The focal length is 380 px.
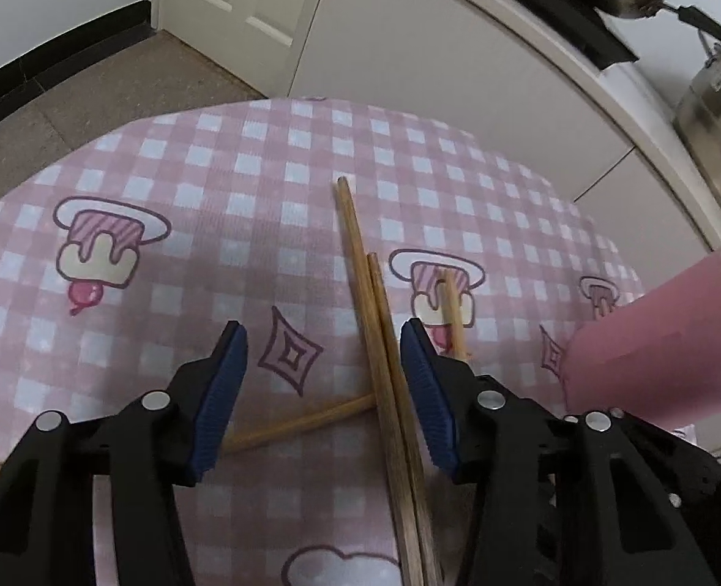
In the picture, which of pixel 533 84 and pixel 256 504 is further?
pixel 533 84

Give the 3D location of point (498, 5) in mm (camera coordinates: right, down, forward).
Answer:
(138, -257, 260)

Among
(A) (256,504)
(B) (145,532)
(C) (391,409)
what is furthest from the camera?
(C) (391,409)

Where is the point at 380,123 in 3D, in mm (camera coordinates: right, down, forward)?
(13, -100, 210)

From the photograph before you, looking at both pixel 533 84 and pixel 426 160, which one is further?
pixel 533 84

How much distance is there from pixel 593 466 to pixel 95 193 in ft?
0.627

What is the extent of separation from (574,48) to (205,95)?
1.121 meters

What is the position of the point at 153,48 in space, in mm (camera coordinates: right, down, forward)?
(-766, -891, 1038)

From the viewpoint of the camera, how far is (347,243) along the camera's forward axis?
16.8 centimetres

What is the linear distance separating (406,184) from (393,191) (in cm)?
1.1

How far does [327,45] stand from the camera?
0.379 metres

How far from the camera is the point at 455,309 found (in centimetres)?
17.5

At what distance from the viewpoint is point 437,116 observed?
1.260ft

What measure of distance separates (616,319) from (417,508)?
14.0 cm

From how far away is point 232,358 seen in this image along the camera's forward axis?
0.326ft

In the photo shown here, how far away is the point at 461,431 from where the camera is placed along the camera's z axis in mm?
79

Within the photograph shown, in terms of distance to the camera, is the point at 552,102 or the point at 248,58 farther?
the point at 248,58

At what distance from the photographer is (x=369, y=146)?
198 mm

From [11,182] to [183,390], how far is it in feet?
3.726

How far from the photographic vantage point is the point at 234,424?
0.402 feet

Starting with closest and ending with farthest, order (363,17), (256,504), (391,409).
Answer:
1. (256,504)
2. (391,409)
3. (363,17)

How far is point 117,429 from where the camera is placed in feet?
0.212

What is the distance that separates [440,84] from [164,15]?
136.4 centimetres
